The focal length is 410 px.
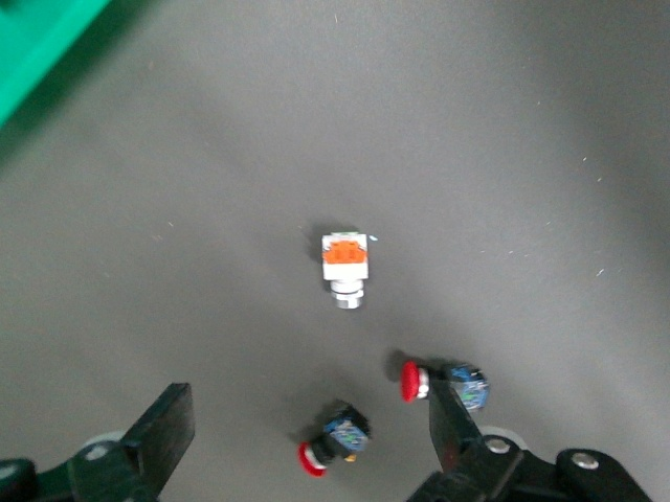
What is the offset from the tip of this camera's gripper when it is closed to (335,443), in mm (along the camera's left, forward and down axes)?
(-8, 242, 127)

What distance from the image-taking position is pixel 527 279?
367 mm

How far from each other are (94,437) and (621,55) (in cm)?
62.3

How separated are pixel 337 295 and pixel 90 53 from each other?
0.28 m

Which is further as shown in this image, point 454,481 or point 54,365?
point 54,365

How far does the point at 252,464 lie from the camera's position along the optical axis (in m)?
0.46

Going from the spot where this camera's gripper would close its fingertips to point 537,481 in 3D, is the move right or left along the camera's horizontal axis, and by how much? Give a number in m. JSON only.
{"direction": "right", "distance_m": 0.059}

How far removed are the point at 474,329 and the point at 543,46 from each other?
0.24 meters

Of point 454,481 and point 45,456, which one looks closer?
point 454,481

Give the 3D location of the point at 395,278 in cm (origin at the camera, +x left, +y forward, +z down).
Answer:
(-5.2, 37.4, 2.1)

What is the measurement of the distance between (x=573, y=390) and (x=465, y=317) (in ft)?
0.46

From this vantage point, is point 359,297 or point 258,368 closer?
point 359,297

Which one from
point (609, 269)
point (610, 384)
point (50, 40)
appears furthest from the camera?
point (610, 384)

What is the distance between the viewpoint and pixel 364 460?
0.45 metres

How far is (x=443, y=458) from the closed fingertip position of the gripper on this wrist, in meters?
0.06

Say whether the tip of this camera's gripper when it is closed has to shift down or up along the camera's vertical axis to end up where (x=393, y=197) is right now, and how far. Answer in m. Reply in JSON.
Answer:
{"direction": "up", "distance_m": 0.112}

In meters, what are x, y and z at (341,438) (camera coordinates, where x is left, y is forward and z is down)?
(-0.004, 0.403, 0.183)

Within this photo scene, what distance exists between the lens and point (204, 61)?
32.0 centimetres

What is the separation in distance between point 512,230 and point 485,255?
31 mm

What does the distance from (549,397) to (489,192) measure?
22.4 cm

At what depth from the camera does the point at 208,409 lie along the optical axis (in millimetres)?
433

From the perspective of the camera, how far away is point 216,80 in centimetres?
32.4

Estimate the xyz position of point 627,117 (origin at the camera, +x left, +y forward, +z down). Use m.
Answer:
(-0.229, 0.318, -0.109)

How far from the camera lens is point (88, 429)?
1.475 feet

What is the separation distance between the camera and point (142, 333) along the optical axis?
40.6cm

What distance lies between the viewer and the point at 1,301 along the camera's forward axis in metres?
0.40

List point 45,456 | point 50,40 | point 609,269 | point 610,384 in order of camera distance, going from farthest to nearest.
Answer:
1. point 45,456
2. point 610,384
3. point 609,269
4. point 50,40
